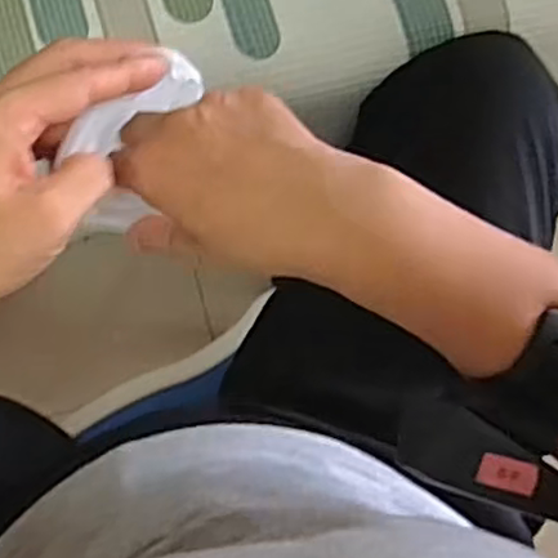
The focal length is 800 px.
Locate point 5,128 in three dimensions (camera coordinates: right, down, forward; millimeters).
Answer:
(-97, -53, 272)

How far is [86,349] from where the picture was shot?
98.5 cm

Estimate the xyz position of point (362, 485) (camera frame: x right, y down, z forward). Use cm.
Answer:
(4.0, 9.9, 41.5)

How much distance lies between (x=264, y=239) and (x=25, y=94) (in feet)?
0.345

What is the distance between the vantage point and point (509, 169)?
518 millimetres

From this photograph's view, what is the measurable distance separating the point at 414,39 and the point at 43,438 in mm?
392

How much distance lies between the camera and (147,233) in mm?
363

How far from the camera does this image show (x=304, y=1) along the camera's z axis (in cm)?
57.7

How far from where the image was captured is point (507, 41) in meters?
0.571

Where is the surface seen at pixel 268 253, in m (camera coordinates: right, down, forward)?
(-0.004, -0.011, 0.312)

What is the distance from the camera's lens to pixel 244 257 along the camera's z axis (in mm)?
315

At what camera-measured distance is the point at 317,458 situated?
42.0 centimetres

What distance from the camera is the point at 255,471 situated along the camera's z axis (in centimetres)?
39.5

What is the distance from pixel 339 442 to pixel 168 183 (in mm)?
192

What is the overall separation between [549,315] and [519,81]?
0.278 meters

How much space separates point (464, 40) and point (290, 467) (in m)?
0.350

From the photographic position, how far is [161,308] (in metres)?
0.995
